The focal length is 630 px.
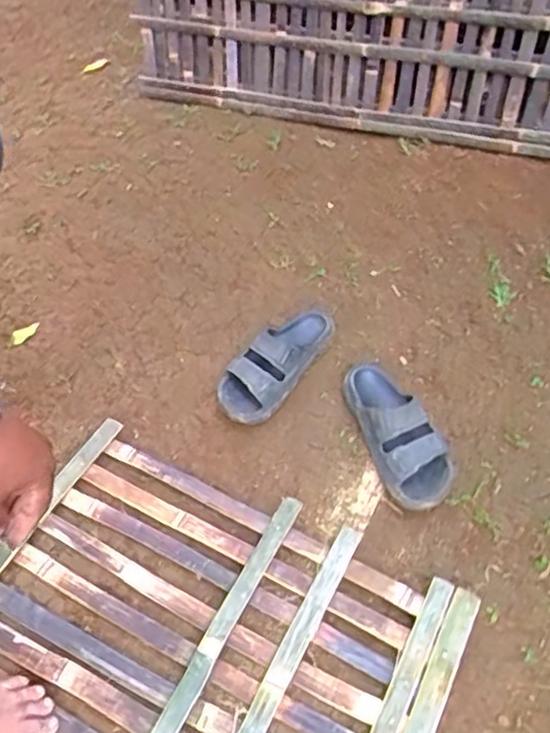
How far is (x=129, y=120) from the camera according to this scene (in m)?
1.758

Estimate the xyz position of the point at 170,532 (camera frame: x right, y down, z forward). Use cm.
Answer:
(-15.8, 25.0, 95.6)

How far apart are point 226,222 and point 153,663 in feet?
3.122

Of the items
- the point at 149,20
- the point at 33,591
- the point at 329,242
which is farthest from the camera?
the point at 149,20

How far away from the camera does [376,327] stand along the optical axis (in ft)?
4.012

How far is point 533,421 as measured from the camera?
1.061 meters

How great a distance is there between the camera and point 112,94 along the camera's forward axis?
6.342 ft

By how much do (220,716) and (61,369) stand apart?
2.202 ft

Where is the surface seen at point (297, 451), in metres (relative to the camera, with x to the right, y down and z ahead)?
(0.038, 0.143, 1.049)

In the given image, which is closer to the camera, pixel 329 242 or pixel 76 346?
pixel 76 346

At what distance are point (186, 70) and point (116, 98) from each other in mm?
260

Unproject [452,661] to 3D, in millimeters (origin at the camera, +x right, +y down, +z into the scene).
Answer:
(229, 379, 807)

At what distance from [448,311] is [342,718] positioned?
0.757 meters

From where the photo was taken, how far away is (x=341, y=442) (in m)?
1.064

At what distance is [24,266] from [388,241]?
0.792m

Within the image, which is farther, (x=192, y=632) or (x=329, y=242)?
(x=329, y=242)

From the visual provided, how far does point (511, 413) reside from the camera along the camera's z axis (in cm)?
107.3

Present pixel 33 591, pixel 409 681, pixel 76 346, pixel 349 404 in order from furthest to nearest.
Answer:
pixel 76 346 > pixel 349 404 > pixel 33 591 > pixel 409 681

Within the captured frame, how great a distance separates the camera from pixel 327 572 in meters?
0.876

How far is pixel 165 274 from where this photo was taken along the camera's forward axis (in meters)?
1.353

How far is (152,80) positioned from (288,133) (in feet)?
1.614

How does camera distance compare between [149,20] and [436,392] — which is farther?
[149,20]

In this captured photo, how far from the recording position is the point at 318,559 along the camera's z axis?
91.0 cm
